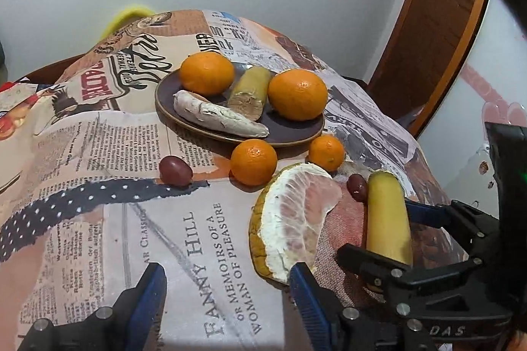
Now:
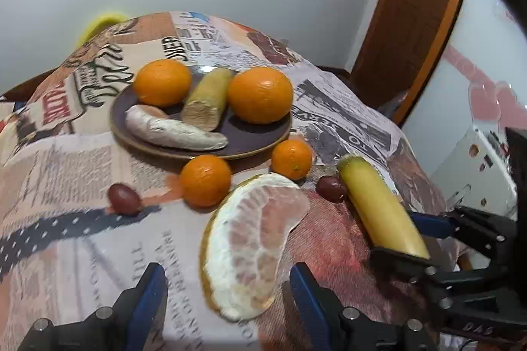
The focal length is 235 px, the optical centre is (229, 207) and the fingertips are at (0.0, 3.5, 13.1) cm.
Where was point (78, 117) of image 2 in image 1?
[120, 96]
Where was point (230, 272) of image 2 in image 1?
[282, 239]
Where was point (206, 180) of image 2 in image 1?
[257, 160]
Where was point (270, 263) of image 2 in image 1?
[312, 237]
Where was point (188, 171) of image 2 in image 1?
[240, 151]
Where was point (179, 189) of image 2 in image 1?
[226, 169]
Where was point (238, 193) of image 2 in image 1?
[285, 174]
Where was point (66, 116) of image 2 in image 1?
[107, 94]
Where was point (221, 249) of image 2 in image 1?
[274, 219]
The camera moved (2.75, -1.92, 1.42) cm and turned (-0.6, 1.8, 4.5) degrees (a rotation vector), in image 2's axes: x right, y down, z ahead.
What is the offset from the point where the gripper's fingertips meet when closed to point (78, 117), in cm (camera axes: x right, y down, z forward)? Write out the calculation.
Same point in image 1: (120, 96)
Lens distortion: too large to triangulate
Depth by eye ≈ 20.6 cm
Right of the camera ≈ -16.7 cm
Down from the camera ≈ -9.9 cm
Offset = (right, down, depth) - fingertips = (-16.7, -9.9, 20.6) - (0.0, 3.5, 13.1) = (-16.7, -13.4, 7.5) cm
Between the fingers? no
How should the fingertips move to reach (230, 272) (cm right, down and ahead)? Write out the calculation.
Same point in image 1: (282, 239)
Lens distortion: small
Without the rotation = (282, 239) rotated by (0.6, -1.8, -4.5) degrees = (276, 232)
Parallax in x = 276 - 230 = 46 px
Pixels from centre = 276 - 229 = 47 px
Depth = (focal length · move right - pixels from centre · move ahead) / parallax = (235 · 2.75 - 47 · 1.42) / 46 = (646.25 - 66.74) / 46 = 579.51 / 46 = 12.6 cm
Right of the camera = (x - centre x) · depth / focal length = (230 - 229) · 12.6 / 235 = 0.1 cm
Down from the camera = (y - centre y) · depth / focal length = (272 - 207) · 12.6 / 235 = 3.5 cm
Offset = (right, down, depth) - fingertips = (0.1, 3.5, 12.6) - (0.0, 3.5, 13.1) = (0.1, 0.0, -0.5) cm
Between the fingers? yes
